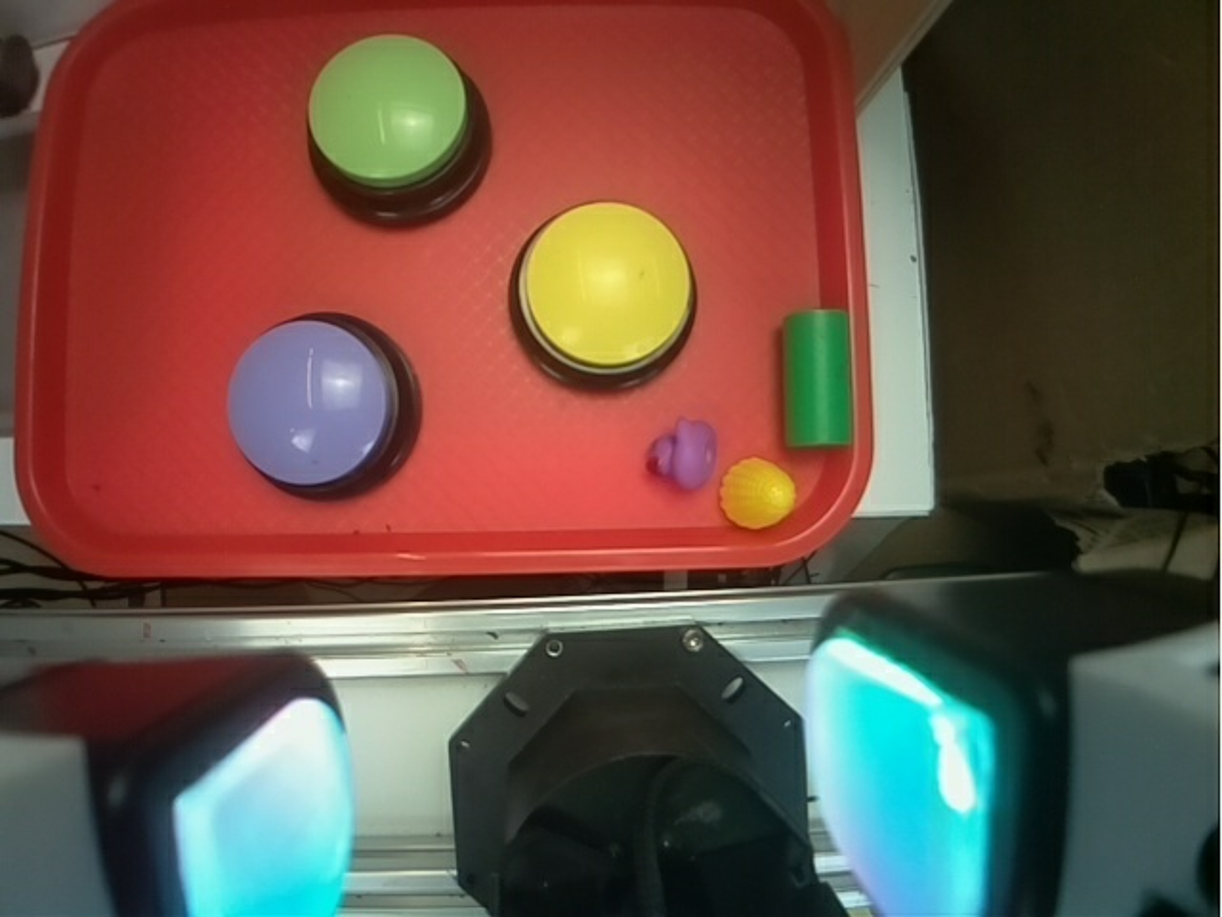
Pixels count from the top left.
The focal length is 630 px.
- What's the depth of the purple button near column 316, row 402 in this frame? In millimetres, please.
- 267 millimetres from the camera.
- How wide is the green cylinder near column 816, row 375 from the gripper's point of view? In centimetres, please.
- 2.8 centimetres, roughly.
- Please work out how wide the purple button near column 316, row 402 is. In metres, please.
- That'd be about 0.073 metres.
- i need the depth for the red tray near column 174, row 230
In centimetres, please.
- About 29.8 centimetres.
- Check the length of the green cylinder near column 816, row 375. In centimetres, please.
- Best guess, 6.2 centimetres.
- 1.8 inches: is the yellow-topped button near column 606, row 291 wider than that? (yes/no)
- yes
